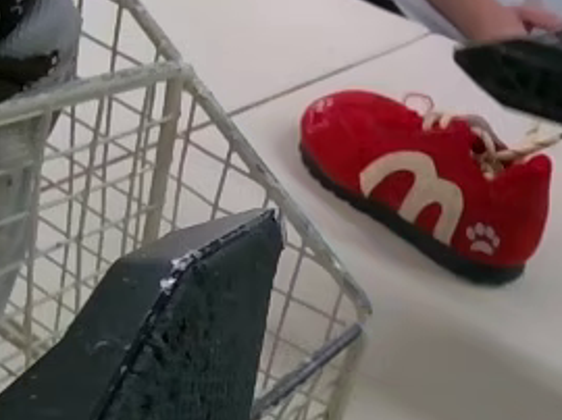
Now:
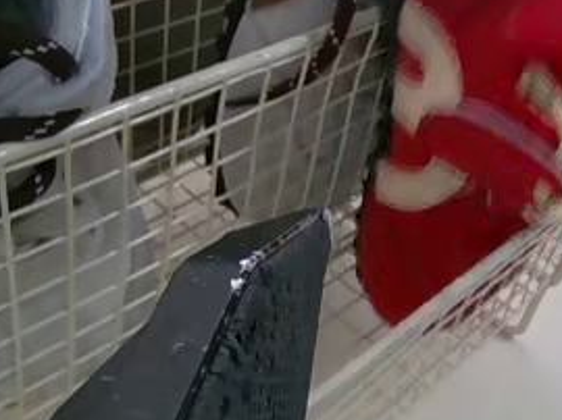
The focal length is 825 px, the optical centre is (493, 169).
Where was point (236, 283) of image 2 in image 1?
on the gripper
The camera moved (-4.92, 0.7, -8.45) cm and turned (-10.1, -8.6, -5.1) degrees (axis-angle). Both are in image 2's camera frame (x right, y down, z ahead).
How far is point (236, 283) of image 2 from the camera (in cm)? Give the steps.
In image 1: it moves with the camera, so can't triangulate
Depth ≈ 7.3 cm
